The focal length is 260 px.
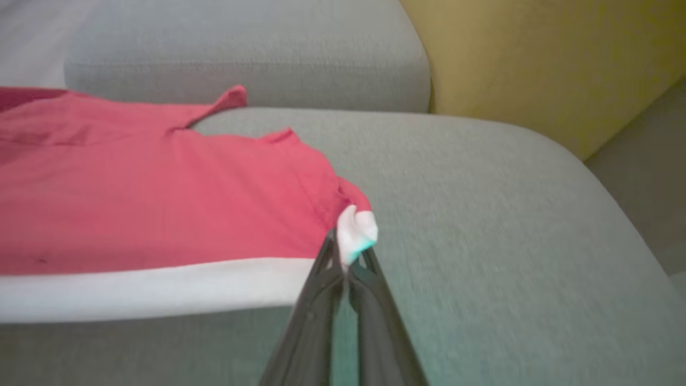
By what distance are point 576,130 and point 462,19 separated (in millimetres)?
249

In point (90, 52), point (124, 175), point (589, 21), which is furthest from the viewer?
point (90, 52)

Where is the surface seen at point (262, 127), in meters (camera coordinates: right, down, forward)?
(-0.074, -0.080, 0.240)

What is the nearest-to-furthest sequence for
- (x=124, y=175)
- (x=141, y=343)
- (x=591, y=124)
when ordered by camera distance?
1. (x=141, y=343)
2. (x=124, y=175)
3. (x=591, y=124)

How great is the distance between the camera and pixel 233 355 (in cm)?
13.0

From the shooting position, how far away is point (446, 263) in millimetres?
174

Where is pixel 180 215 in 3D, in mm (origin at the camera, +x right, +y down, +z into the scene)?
(-99, 0, 159)

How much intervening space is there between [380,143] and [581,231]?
0.18m

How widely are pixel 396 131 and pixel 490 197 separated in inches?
4.15

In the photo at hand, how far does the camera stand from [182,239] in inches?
5.85

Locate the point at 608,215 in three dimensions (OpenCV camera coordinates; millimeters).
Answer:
(247, 1, 238)

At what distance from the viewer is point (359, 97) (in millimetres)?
397

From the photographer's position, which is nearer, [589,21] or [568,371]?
[568,371]

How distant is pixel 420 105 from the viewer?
44.0cm

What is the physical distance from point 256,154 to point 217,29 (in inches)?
11.12

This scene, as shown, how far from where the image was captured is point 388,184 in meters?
0.21

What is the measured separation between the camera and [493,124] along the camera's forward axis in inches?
12.14

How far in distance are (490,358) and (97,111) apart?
345 millimetres

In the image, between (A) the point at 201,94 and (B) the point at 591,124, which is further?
(B) the point at 591,124

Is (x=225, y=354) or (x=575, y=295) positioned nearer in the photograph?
(x=225, y=354)

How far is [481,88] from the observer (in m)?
0.37

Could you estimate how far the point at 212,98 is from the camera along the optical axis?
0.36m

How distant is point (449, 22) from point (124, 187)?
47.9cm
